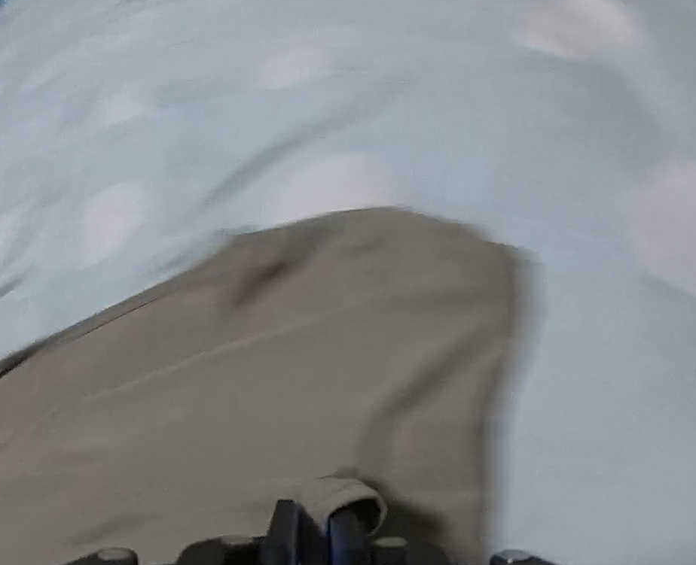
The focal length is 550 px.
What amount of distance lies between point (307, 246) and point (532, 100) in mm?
140

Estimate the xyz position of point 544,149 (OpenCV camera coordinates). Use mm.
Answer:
(94, -67, 259)

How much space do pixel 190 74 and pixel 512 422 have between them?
14.64 inches

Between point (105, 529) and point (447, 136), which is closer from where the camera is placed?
point (105, 529)

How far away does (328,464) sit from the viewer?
21.4 centimetres

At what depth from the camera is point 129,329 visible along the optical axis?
30.6 cm

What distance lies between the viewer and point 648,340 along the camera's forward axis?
196 mm

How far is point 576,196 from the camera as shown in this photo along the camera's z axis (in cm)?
23.9

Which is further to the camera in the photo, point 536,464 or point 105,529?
point 105,529

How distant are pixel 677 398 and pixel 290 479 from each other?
156mm

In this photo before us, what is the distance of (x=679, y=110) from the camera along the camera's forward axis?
0.239m

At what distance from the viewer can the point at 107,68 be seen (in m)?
0.524

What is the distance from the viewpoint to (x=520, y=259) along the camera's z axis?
0.761 ft

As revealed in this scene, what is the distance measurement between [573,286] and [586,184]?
0.053 meters

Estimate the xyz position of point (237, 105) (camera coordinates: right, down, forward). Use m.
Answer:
(-0.074, -0.125, 0.378)

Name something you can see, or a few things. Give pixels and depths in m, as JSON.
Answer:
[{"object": "shirt", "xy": [213, 402], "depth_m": 0.255}]

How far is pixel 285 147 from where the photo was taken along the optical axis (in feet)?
1.092
